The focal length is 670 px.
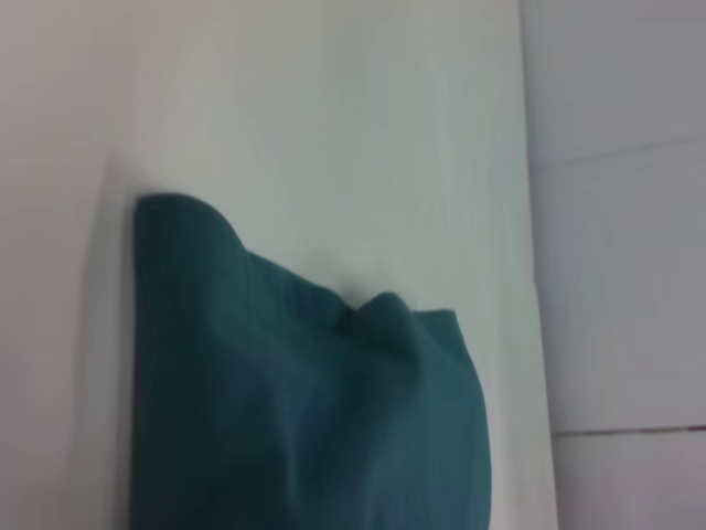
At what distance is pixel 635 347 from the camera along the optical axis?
0.85 m

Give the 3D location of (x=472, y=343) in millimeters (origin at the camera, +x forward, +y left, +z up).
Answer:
(550, -103, -61)

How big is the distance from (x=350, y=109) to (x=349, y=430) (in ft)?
0.65

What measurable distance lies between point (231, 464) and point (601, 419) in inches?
28.92

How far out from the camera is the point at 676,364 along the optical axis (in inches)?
32.25

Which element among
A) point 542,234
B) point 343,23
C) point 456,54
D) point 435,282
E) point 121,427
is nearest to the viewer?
point 121,427

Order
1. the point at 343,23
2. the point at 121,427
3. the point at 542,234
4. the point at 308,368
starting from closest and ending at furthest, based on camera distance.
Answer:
the point at 121,427, the point at 308,368, the point at 343,23, the point at 542,234

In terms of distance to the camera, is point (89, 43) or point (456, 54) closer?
point (89, 43)

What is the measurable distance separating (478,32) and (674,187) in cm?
35.2

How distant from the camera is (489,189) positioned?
69.8 cm

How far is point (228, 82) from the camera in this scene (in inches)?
10.19

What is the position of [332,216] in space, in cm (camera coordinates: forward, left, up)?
(33.0, 0.7, 2.6)

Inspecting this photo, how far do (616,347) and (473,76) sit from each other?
1.308 ft

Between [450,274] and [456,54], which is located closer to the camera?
[450,274]

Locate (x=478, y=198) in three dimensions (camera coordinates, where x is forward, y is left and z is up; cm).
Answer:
(64.2, -12.6, 6.8)

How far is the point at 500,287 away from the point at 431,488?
0.43m

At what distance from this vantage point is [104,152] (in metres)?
0.19

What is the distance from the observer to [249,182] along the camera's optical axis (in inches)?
10.36

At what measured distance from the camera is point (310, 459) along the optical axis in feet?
0.74

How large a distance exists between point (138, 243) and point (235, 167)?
0.218ft

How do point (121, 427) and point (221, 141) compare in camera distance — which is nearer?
point (121, 427)

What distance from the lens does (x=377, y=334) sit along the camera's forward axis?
0.28 m

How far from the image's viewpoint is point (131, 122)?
20.5 centimetres
